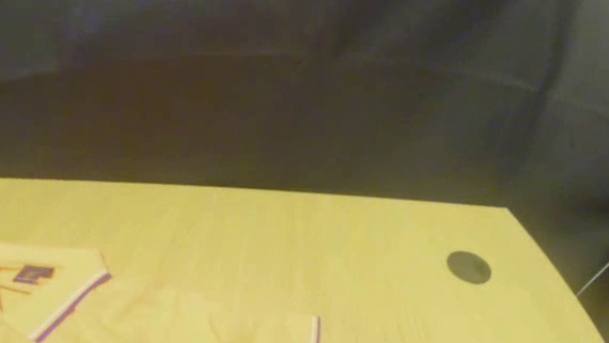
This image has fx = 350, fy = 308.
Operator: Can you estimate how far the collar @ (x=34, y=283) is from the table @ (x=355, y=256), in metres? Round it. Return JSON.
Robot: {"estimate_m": 0.34}
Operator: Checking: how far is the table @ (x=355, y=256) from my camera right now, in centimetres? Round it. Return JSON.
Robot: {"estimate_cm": 35}
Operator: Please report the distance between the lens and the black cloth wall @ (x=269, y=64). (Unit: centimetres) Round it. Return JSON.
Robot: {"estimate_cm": 40}
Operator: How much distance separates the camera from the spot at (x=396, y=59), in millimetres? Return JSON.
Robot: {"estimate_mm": 398}
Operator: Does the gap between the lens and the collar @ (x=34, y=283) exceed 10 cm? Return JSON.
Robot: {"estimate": true}
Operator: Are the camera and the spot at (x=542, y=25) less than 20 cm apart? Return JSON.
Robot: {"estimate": false}
